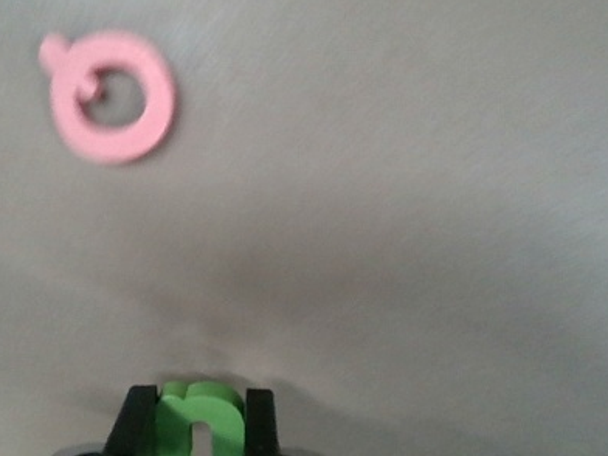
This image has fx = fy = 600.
- What's the distance to the spot at (129, 273) from the camera position? Measure in centimetres.
= 16.6
- What's the camera's distance to the green letter at pixel (197, 430)? Measure in centimetres.
= 17.4
- Can you tell me which is farther away, the spot at (272, 453) or the spot at (324, 297)?
= spot at (324, 297)
- Report the depth value at the spot at (438, 380). Measure in centimetres.
= 17.7
- Could you tell me how far apart the green letter at pixel (197, 430) and the spot at (551, 397) really are? Measure in centimetres.
= 10.2
